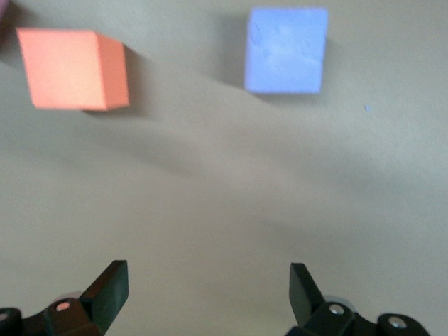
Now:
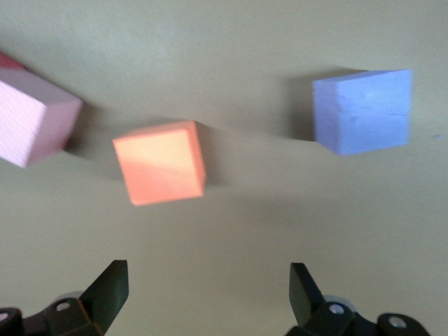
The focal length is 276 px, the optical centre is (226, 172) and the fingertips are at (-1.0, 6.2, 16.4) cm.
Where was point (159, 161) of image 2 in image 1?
[64, 62]
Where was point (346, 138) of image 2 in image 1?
[259, 74]
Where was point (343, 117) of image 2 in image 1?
[257, 51]
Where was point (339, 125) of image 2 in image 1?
[253, 58]
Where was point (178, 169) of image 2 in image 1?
[82, 73]
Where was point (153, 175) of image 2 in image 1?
[56, 74]
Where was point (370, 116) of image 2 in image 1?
[284, 54]
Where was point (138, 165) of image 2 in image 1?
[41, 61]
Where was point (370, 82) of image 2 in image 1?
[286, 17]
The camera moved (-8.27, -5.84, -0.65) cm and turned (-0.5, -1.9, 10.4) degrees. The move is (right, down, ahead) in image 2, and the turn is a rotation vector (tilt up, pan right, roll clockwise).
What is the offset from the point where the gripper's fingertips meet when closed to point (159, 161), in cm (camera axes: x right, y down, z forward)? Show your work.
In image 1: (64, 62)
Lens distortion: small
With the camera's turn undone = (64, 62) rotated by (0.5, 1.9, -10.4) degrees = (59, 91)
Shift in x = 59 - 159 = -100 px
Pixels from centre = 59 - 226 = -167 px
Depth = (focal length · move right - pixels from centre · move ahead) / shift = (276 · (-8.27) - (-167) · (-0.65)) / (-100) = (-2282.52 - 108.55) / (-100) = -2391.07 / (-100) = 23.9 cm
Right of the camera = (x - centre x) · depth / focal length = (159 - 226) · 23.9 / 276 = -5.8 cm
Down from the camera = (y - centre y) · depth / focal length = (161 - 172) · 23.9 / 276 = -1.0 cm
From the fingertips = (right, down, depth) - fingertips = (-5.8, -1.0, 23.9) - (-1.0, 6.2, 16.4) = (-4.8, -7.2, 7.5) cm
Is that point where the fingertips would close? no
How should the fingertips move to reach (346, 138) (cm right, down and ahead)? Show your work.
In image 1: (259, 74)
Lens distortion: small
With the camera's turn undone = (259, 74) rotated by (0.5, 1.9, -10.4) degrees = (250, 66)
Shift in x = 250 - 346 = -96 px
Pixels from centre = 250 - 226 = 24 px
Depth = (focal length · move right - pixels from centre · move ahead) / shift = (276 · (-8.27) - 24 · (-0.65)) / (-96) = (-2282.52 - (-15.6)) / (-96) = -2266.92 / (-96) = 23.6 cm
Right of the camera = (x - centre x) · depth / focal length = (346 - 226) · 23.6 / 276 = 10.3 cm
Down from the camera = (y - centre y) · depth / focal length = (138 - 172) · 23.6 / 276 = -2.9 cm
From the fingertips = (right, down, depth) - fingertips = (10.3, -2.9, 23.6) - (-1.0, 6.2, 16.4) = (11.3, -9.1, 7.2) cm
Is that point where the fingertips would close? no
